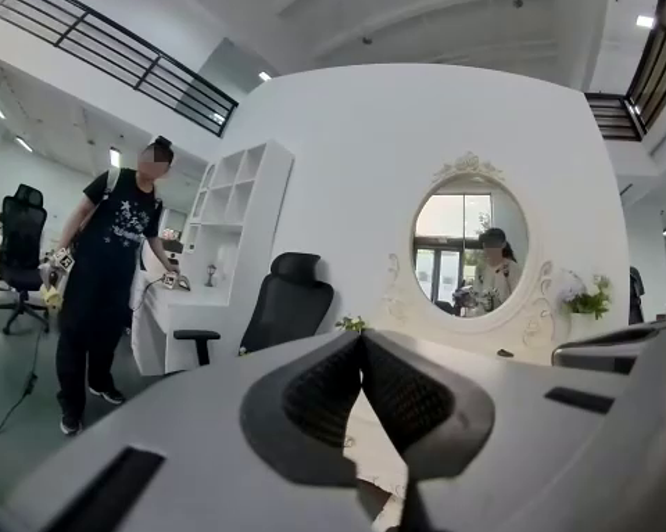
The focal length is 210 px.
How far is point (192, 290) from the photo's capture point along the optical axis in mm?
1356

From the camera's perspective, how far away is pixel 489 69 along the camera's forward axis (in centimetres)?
64.9

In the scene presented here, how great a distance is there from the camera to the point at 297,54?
9.993 ft

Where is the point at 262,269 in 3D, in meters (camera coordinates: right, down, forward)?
(-0.470, 0.030, 1.398)

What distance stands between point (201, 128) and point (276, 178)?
254.5 centimetres

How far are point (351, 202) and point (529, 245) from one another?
830 mm

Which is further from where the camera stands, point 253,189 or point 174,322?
point 253,189

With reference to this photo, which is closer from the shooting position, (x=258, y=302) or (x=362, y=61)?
(x=258, y=302)

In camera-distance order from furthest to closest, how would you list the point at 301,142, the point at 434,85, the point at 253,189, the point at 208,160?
the point at 208,160, the point at 301,142, the point at 253,189, the point at 434,85

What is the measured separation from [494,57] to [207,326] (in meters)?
5.212

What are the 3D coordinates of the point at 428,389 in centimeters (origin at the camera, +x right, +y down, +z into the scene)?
(3.1, 4.4, 6.4)

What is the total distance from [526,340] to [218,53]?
5476 mm

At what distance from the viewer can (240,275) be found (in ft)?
4.165

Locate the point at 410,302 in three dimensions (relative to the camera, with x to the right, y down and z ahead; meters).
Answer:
(0.297, 0.150, 0.791)

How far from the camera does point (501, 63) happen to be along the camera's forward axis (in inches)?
72.16

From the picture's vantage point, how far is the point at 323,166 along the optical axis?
1.241 meters

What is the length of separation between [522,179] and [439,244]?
439 millimetres

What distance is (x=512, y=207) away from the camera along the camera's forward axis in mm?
617

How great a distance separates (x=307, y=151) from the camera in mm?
1378

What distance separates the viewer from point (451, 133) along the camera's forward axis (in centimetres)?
76.0

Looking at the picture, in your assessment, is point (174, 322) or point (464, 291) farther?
point (174, 322)

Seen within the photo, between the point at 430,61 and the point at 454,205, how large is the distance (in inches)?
173.24

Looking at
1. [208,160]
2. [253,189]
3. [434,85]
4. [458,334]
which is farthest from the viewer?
[208,160]
